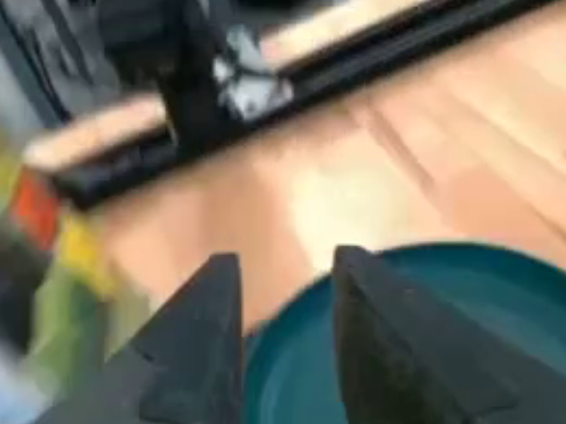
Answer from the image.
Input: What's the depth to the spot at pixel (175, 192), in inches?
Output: 24.8
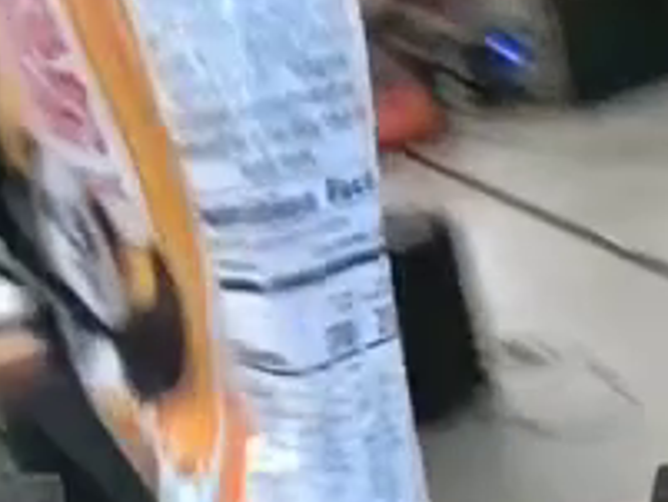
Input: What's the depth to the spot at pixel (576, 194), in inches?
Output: 199.0
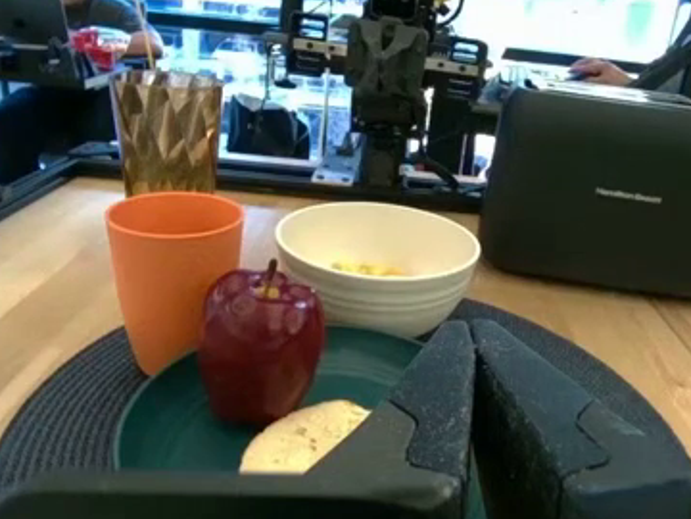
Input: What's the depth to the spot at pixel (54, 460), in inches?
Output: 13.0
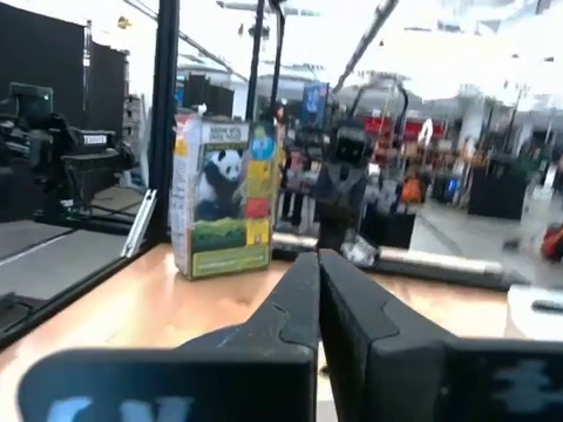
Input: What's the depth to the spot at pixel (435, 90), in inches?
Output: 210.1
